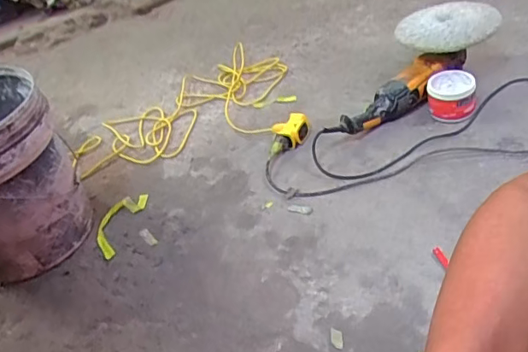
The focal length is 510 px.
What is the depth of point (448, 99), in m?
1.147
